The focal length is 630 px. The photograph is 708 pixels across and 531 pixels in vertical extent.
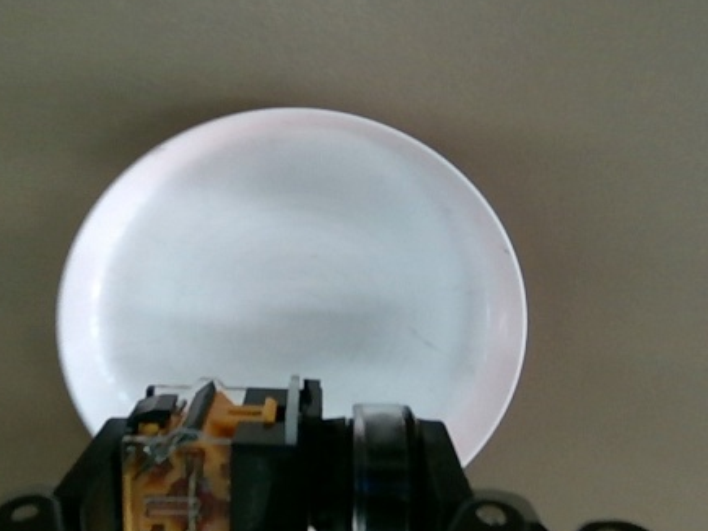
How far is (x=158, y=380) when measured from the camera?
269 millimetres

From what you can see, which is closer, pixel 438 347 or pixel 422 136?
pixel 422 136

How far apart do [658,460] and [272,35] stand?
10.19 inches

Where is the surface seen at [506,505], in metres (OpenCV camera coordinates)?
(0.027, 0.043, 0.118)

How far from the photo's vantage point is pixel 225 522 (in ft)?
0.450

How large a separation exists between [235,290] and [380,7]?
4.92 inches

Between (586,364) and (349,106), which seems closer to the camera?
(349,106)

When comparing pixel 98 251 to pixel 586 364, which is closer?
pixel 98 251

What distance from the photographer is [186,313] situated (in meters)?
0.260

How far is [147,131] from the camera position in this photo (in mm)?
236

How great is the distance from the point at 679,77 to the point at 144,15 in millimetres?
207

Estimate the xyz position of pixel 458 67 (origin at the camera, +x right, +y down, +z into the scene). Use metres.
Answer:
(0.040, -0.076, 0.238)

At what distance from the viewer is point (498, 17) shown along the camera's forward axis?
0.764ft

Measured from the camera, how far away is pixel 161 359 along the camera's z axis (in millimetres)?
266

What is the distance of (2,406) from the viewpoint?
0.886 feet

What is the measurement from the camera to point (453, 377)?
0.908 ft

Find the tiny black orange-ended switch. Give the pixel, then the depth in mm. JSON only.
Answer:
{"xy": [262, 484], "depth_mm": 135}

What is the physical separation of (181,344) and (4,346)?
75 mm
